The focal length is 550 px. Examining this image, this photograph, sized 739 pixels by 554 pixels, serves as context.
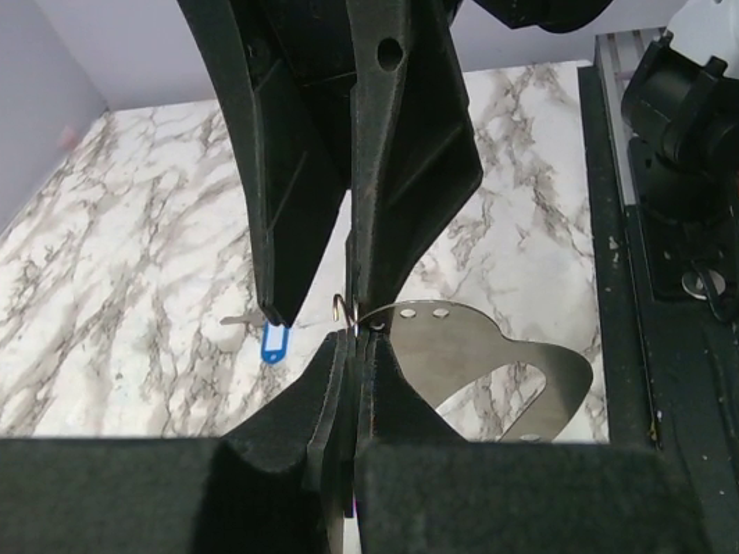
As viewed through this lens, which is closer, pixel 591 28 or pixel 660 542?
pixel 660 542

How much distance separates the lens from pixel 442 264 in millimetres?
495

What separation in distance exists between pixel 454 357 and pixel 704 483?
281 mm

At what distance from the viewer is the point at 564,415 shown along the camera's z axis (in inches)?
6.85

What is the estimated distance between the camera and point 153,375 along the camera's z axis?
0.492 metres

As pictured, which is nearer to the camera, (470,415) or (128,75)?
(470,415)

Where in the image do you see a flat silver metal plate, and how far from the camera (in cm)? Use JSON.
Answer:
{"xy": [491, 363], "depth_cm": 15.1}

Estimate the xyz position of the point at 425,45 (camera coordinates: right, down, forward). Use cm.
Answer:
(1.7, -7.1, 16.5)

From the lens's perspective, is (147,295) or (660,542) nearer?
(660,542)

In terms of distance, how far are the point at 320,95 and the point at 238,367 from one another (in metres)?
0.324

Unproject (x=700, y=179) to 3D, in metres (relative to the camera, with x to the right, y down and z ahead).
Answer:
(0.254, -0.074, 0.407)

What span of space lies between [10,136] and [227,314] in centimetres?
45.8

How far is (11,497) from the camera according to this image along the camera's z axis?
33mm

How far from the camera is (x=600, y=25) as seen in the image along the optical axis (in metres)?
0.655

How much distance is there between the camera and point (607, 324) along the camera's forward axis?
42.2 cm

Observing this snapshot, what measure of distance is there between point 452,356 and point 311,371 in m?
0.050

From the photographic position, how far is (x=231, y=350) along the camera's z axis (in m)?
0.489

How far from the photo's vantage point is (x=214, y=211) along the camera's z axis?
62.7cm
